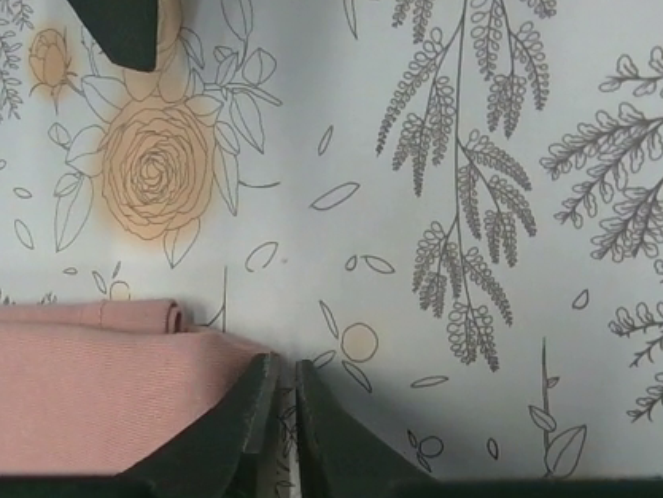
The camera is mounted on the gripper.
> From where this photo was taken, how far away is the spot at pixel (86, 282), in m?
roughly 0.184 metres
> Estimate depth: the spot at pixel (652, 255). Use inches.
roughly 4.8 inches
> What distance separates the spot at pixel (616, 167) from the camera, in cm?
roughly 12.5 centimetres
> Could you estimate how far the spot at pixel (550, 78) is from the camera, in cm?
roughly 13.1 centimetres
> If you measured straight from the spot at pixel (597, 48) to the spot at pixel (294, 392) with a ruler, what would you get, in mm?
roughly 99 millimetres
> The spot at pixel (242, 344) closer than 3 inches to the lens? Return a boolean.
false
